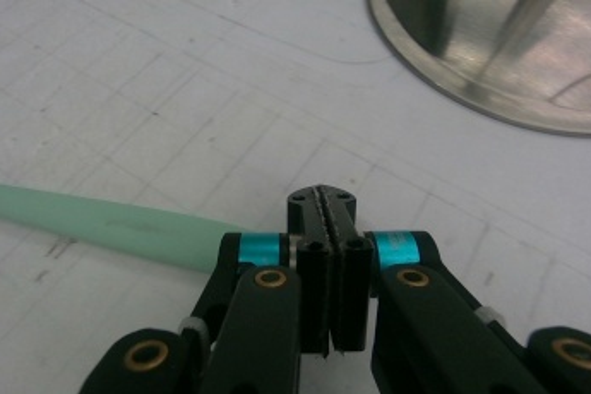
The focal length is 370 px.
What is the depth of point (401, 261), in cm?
7.6
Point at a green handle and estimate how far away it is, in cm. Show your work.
Location: (89, 216)
Endpoints: (70, 237), (79, 197)
Span in pixels = sqrt((79 - 70)^2 + (237 - 197)^2) = 41 px
Real span ≈ 1.4 cm
Distance from the camera = focal length * real span / span in pixels = 370 * 1.4 / 41 = 12.6 cm
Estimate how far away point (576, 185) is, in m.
0.120
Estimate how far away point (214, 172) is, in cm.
12.5
